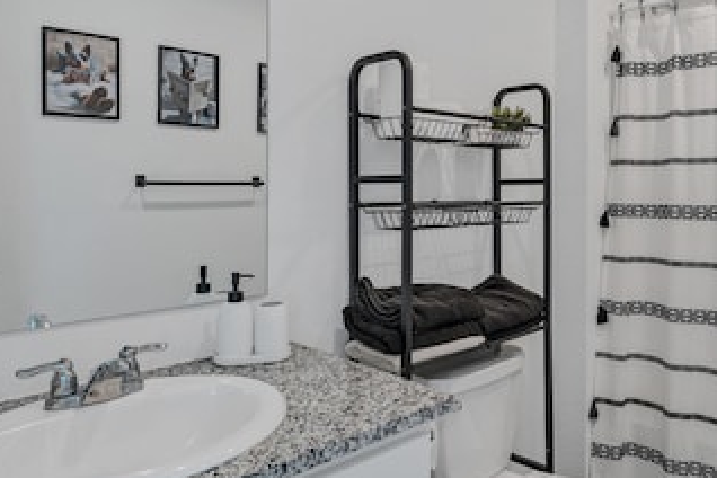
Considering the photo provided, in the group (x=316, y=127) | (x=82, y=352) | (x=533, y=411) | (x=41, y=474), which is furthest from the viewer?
(x=533, y=411)

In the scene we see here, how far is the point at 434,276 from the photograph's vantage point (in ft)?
6.23

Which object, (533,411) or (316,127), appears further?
(533,411)

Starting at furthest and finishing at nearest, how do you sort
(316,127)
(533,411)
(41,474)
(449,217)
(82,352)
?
(533,411) → (449,217) → (316,127) → (82,352) → (41,474)

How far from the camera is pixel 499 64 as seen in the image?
2.00m

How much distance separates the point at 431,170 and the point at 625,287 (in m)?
0.88

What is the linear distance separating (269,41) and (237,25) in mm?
77

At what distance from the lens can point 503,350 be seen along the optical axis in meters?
1.74

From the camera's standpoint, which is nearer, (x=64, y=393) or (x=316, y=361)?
(x=64, y=393)

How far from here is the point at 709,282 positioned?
195cm

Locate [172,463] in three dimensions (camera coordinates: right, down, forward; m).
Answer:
(-0.24, 0.30, 0.93)

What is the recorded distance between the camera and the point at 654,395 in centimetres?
213

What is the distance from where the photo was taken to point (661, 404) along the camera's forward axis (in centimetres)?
211

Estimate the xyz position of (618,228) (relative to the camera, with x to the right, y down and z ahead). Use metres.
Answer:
(0.96, -0.04, 2.16)

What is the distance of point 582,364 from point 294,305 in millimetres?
1151

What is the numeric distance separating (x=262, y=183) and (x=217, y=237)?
16cm

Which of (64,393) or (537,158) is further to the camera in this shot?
(537,158)

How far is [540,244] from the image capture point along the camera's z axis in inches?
86.8

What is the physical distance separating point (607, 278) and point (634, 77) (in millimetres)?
742

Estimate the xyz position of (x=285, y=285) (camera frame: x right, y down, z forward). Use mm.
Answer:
(-165, 107, 1565)

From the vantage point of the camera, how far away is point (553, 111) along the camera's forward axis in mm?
2176

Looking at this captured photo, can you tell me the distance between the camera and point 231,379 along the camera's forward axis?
4.15 feet

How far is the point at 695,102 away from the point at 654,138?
0.60 ft
